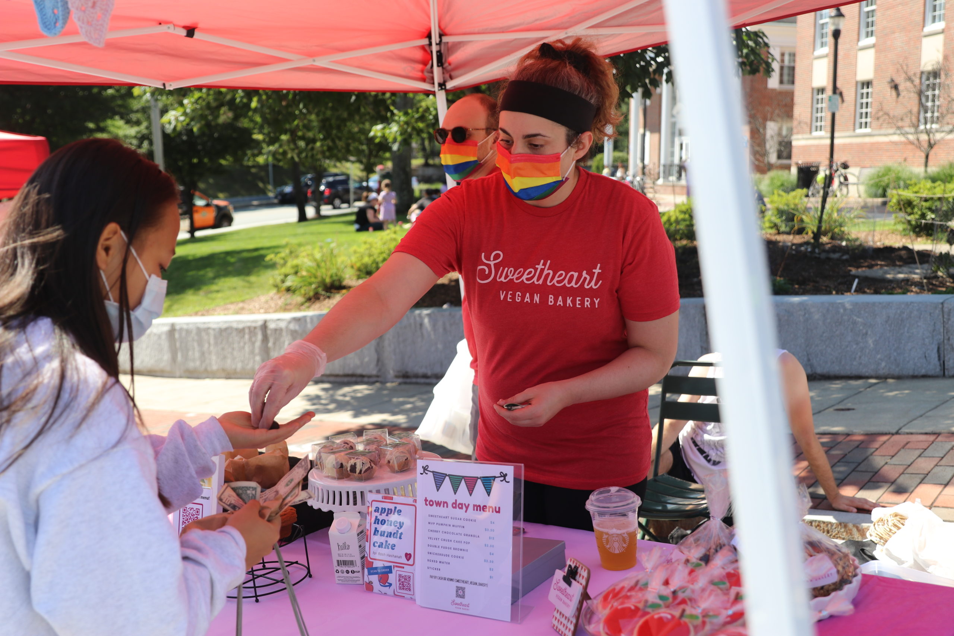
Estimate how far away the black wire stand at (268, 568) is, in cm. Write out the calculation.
Endpoints: (303, 526), (230, 599)
Actual span ≈ 25.5 cm
Span in pixels = sqrt((303 - 230)^2 + (599 - 526)^2) = 103 px
Focal length ≈ 770 px
Distance = focal length * actual span / span in pixels = 770 * 25.5 / 103 = 190.6 cm
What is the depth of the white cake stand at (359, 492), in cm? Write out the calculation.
Endpoints: (308, 489), (416, 486)
Actual span ≈ 26.7 cm
Span in pixels = sqrt((416 - 308)^2 + (489 - 486)^2) = 108 px
Distance = focal length * actual span / span in pixels = 770 * 26.7 / 108 = 190.4 cm
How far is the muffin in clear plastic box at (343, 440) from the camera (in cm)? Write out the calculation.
Endpoints: (329, 438), (357, 438)
Actual span ≈ 7.6 cm
Span in pixels = 357 - 329 = 28 px
Distance = focal length * actual span / span in pixels = 770 * 7.6 / 28 = 209.0 cm
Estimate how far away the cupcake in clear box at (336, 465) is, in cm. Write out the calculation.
Endpoints: (340, 447), (340, 479)
Actual span ≈ 7.8 cm
Span in pixels = 479 - 447 = 32 px
Distance = focal length * actual span / span in pixels = 770 * 7.8 / 32 = 187.7 cm
